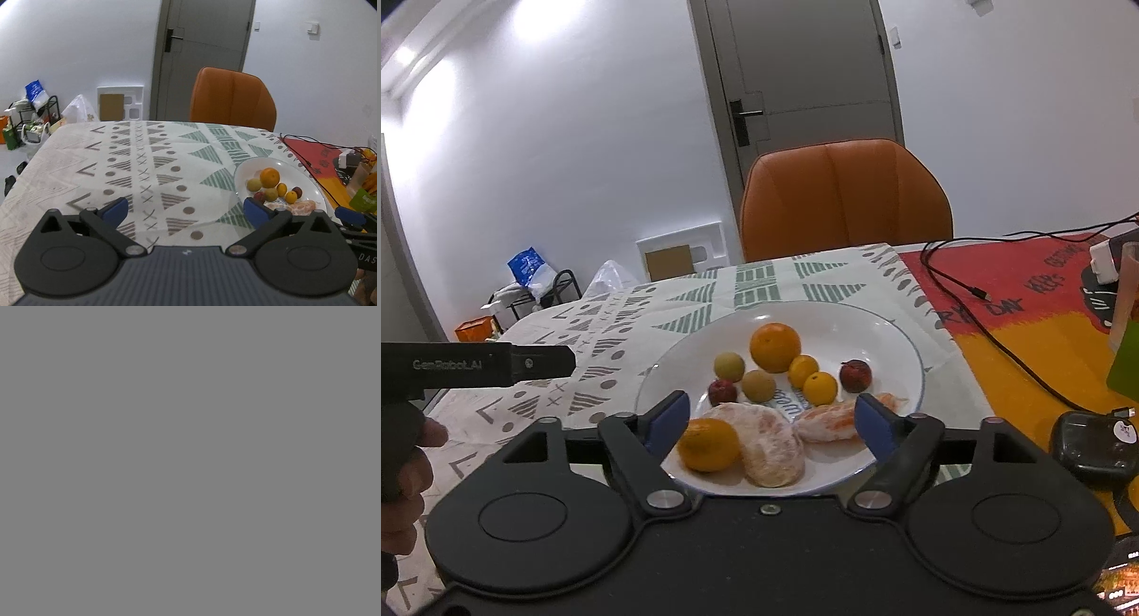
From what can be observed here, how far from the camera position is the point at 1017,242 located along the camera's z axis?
46.8cm

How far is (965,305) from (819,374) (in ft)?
0.68

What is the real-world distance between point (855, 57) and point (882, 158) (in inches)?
40.86

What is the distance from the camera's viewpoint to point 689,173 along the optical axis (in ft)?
5.21

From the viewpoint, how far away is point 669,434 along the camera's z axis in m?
0.11

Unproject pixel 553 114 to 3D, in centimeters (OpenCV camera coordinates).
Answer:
(-114.4, -104.6, 138.5)

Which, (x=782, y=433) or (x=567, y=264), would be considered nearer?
(x=782, y=433)

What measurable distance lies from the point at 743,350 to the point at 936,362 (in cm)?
16.6

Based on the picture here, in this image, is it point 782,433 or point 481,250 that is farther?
point 481,250

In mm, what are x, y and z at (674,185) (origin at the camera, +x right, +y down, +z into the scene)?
(-470, -621, 1616)

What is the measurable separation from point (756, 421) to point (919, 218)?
66.1cm

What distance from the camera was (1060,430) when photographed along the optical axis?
0.16 m

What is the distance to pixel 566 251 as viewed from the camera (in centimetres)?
174.7

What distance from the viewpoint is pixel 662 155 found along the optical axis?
1544 mm

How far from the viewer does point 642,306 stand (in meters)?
0.48

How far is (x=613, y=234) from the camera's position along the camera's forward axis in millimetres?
1720

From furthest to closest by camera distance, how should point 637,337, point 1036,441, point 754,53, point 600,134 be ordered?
1. point 600,134
2. point 754,53
3. point 637,337
4. point 1036,441

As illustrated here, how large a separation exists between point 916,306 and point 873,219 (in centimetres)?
49.9

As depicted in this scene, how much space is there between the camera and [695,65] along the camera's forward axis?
133.5 cm

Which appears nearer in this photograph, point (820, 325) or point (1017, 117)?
point (820, 325)

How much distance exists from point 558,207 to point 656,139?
0.68 m

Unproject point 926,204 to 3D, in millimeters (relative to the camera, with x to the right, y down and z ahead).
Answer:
(343, -240, 700)

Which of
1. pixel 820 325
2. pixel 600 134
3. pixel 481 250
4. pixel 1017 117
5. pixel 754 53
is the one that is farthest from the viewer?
pixel 481 250
